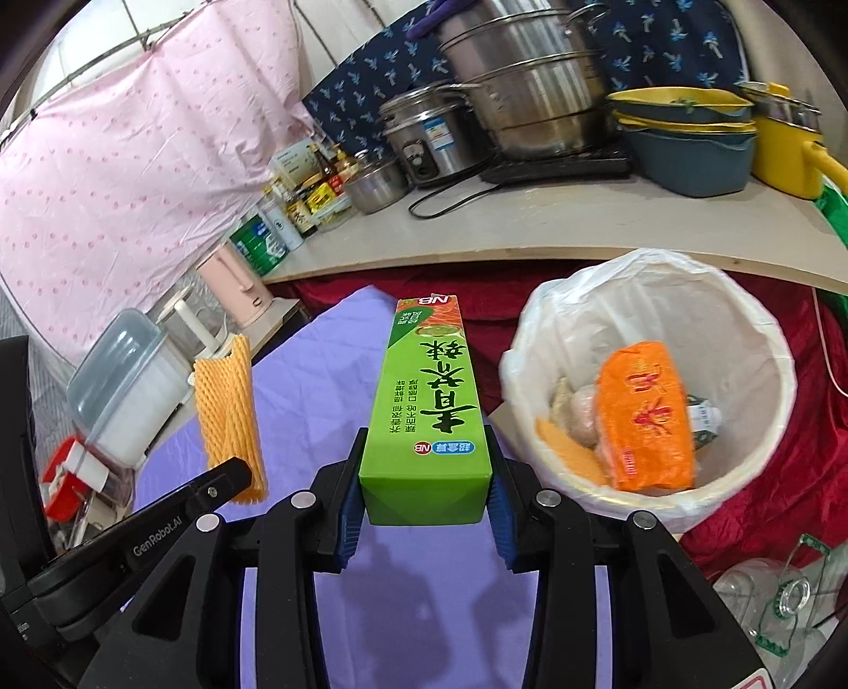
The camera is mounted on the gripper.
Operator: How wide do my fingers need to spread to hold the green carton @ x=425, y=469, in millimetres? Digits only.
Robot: 38
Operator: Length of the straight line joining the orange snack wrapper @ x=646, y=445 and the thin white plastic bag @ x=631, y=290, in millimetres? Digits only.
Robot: 165
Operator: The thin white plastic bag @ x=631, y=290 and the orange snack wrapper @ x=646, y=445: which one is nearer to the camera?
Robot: orange snack wrapper
